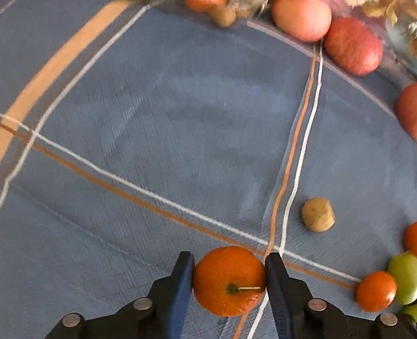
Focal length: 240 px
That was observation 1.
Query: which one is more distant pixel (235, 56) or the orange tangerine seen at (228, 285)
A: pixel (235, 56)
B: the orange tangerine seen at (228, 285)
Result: A
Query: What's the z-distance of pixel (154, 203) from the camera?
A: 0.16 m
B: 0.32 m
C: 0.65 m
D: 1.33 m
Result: A
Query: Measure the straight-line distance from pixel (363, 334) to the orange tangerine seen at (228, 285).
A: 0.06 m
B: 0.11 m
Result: A
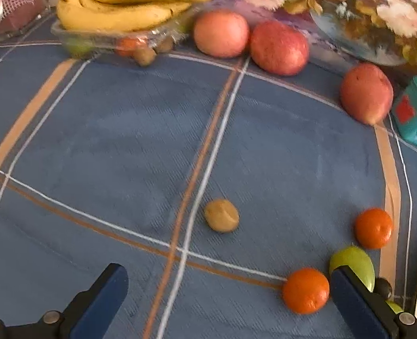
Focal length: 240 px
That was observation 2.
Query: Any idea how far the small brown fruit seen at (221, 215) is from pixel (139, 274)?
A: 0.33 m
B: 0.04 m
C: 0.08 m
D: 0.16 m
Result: C
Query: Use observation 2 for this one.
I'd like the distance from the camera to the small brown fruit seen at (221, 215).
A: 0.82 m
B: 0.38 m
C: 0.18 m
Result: C
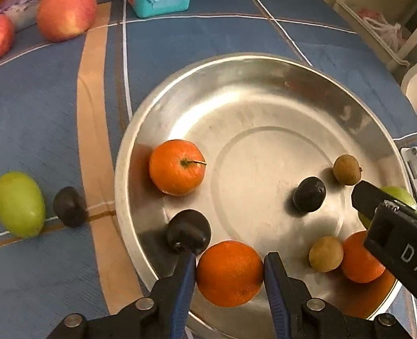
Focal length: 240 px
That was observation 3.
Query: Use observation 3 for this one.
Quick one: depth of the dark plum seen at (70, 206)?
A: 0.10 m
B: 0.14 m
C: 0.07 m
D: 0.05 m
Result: B
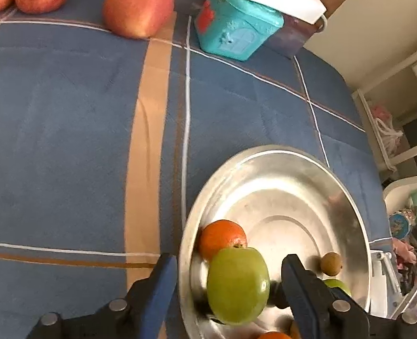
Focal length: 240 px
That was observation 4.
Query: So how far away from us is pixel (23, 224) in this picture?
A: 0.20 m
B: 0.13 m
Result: B
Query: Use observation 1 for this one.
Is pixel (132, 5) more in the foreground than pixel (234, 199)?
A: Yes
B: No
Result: B
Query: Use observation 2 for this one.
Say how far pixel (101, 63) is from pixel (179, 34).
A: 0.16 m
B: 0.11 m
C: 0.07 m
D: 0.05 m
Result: B
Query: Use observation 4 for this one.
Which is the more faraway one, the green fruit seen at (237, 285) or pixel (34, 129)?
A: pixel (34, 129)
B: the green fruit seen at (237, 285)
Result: A
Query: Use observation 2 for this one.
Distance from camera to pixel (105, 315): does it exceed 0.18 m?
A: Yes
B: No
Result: B
